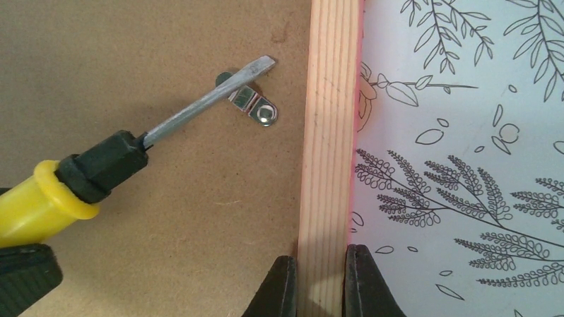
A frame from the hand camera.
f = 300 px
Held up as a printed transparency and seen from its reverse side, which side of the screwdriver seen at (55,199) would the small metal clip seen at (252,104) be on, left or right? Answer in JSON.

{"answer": "left"}

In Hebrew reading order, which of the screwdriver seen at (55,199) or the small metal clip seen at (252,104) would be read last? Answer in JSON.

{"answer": "the screwdriver"}

